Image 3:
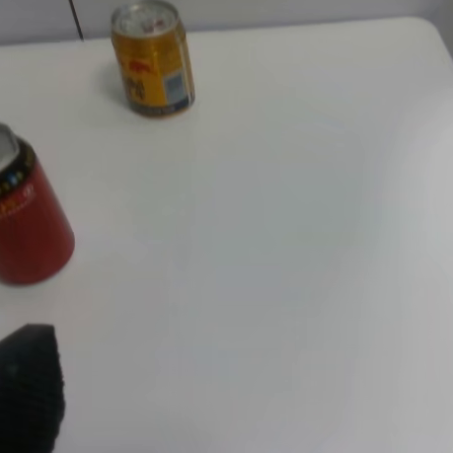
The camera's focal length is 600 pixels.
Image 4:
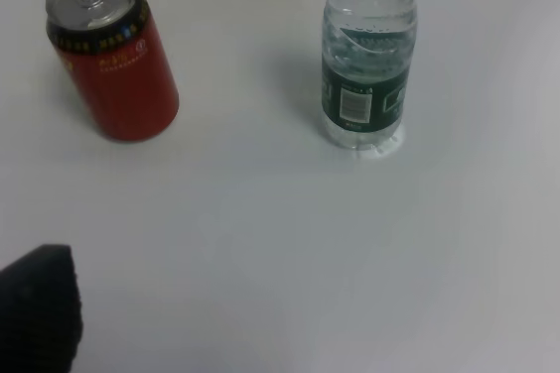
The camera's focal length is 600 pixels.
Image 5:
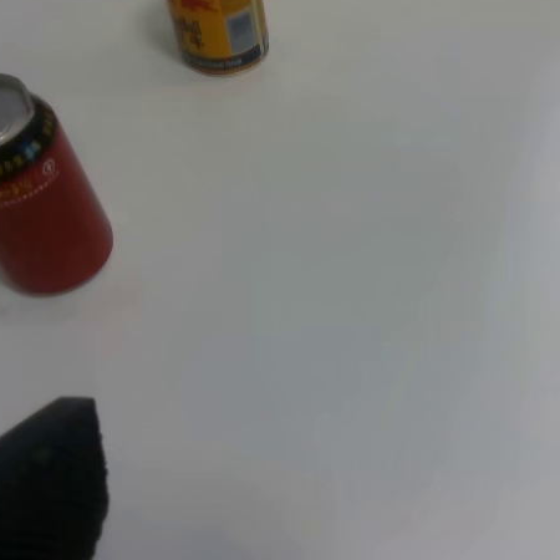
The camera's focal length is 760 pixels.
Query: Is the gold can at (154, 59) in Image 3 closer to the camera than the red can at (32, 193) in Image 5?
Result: No
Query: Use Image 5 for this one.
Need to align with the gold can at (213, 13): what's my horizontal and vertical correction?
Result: Left 10.1 cm / up 3.1 cm
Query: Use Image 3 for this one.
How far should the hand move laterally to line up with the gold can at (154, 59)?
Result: Left 10.0 cm
